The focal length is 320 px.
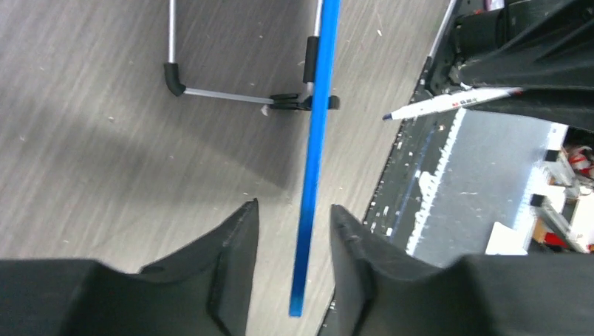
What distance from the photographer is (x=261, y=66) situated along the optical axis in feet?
0.995

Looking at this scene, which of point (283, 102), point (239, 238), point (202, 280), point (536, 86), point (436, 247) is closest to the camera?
point (202, 280)

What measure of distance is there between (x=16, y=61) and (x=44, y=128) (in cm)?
4.4

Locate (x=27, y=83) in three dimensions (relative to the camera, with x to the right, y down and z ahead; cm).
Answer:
(-17.7, -5.6, 20.9)

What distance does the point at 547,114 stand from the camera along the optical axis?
0.614 feet

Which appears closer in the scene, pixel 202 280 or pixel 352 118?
pixel 202 280

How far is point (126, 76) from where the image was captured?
24.1 cm

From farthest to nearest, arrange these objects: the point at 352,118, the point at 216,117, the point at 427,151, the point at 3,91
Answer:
1. the point at 427,151
2. the point at 352,118
3. the point at 216,117
4. the point at 3,91

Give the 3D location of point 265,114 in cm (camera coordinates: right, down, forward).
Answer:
(-3.1, -5.3, 31.3)

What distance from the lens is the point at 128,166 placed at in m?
0.250

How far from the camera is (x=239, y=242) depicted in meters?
0.097

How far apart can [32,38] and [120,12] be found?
0.191 feet

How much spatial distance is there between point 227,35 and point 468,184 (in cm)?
47.8

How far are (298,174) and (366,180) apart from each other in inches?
4.19

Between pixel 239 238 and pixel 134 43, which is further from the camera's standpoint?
pixel 134 43

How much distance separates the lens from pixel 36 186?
0.219 m

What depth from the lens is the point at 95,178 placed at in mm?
238

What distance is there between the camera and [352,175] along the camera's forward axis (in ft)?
1.292

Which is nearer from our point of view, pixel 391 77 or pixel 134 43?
pixel 134 43

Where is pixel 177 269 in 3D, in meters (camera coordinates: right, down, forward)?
(-0.027, 0.023, 0.073)

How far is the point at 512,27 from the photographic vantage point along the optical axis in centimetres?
39.4

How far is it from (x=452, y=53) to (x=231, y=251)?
0.482 metres
